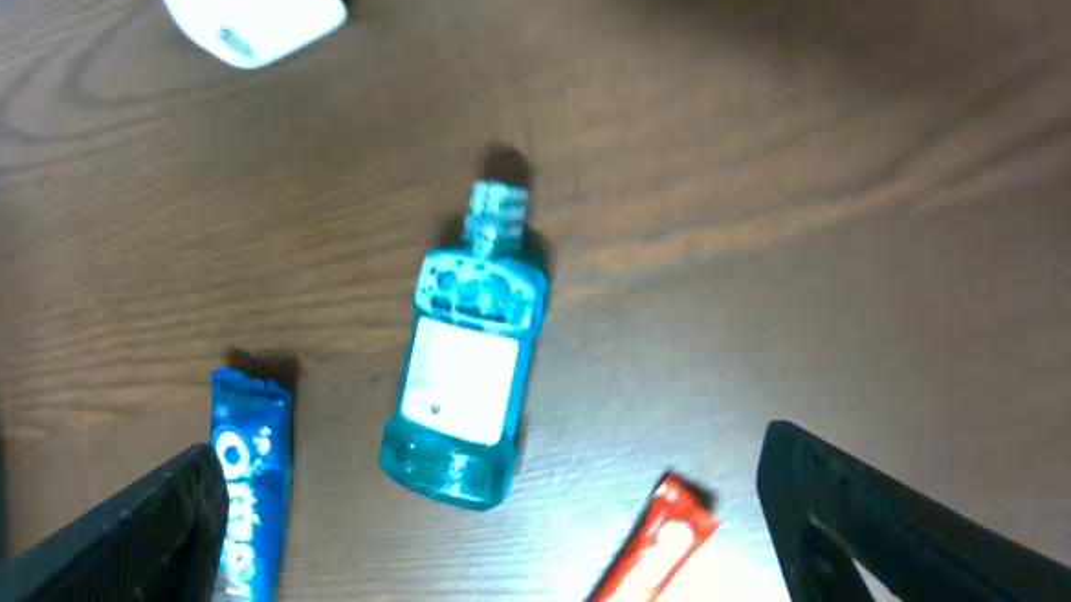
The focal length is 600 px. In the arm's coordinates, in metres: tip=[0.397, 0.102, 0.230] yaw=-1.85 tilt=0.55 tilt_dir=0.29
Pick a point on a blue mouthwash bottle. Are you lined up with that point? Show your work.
Blue mouthwash bottle: at (481, 289)
Going straight down, the gripper lands at: (621, 346)
Offset right in the image ≈ -0.068 m
Offset up in the image ≈ 0.030 m
Image right, in the arm's axes = (cos(yaw), sin(yaw)) = (cos(-1.85), sin(-1.85)) = (-0.276, -0.961)
Image up, in the arm's axes = (-sin(yaw), cos(yaw)) = (0.961, -0.276)
Move = offset right × image right + offset up × image up = -0.068 × (-0.276, -0.961) + 0.030 × (0.961, -0.276) = (0.048, 0.057) m
Goal = tip + move = (0.397, 0.102) + (0.048, 0.057) = (0.445, 0.159) m
Distance to move = √(0.048² + 0.057²) = 0.075 m
Lined up (within 0.02 m)? 0.075 ≥ 0.02, so no
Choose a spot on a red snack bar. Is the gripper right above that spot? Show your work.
Red snack bar: at (677, 525)
Going straight down, the gripper lands at: (621, 346)
Offset right in the image ≈ 0.029 m
Offset up in the image ≈ -0.091 m
Image right, in the arm's axes = (cos(yaw), sin(yaw)) = (cos(-1.85), sin(-1.85)) = (-0.276, -0.961)
Image up, in the arm's axes = (-sin(yaw), cos(yaw)) = (0.961, -0.276)
Move = offset right × image right + offset up × image up = 0.029 × (-0.276, -0.961) + (-0.091) × (0.961, -0.276) = (-0.095, -0.003) m
Goal = tip + move = (0.397, 0.102) + (-0.095, -0.003) = (0.302, 0.099) m
Distance to move = √((-0.095)² + (-0.003)²) = 0.095 m
Lined up (within 0.02 m)? 0.095 ≥ 0.02, so no
